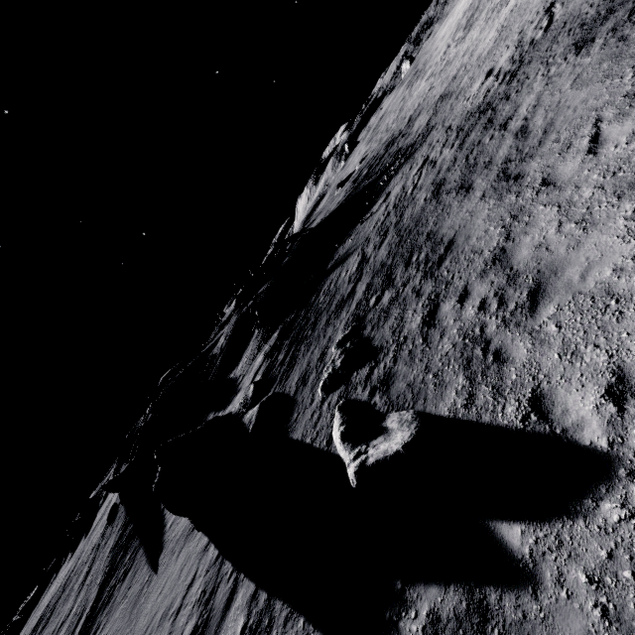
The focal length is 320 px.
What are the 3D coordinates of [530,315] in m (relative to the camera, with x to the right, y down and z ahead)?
(4.00, -0.05, 5.97)

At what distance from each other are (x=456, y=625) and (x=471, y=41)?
40.0 meters

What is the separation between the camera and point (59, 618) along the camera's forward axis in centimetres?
3139

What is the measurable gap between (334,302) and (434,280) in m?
7.48

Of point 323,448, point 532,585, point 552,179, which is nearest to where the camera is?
point 532,585

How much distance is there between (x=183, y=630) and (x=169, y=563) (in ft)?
17.2

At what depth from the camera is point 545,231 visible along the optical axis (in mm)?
6820

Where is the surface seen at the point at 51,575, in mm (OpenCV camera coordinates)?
(-66915, 64921, 79750)

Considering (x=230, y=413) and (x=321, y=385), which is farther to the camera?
(x=230, y=413)

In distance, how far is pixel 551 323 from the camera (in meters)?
5.50

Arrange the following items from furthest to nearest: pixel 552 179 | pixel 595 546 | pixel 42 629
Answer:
pixel 42 629 → pixel 552 179 → pixel 595 546

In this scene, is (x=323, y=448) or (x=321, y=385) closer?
(x=323, y=448)

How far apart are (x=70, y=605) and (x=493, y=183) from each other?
152 ft

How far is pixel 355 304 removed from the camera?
13.8m

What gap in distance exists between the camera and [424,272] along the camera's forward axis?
408 inches

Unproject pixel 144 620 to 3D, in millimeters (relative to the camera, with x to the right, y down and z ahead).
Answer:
(-7217, 12635, 13234)

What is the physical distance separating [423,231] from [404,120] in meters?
34.0

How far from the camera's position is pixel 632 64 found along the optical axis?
7336mm

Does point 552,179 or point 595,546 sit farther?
point 552,179

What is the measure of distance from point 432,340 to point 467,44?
36.0 meters

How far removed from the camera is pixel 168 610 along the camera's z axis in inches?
465

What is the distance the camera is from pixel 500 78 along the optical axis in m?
14.9

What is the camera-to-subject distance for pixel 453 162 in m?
13.6
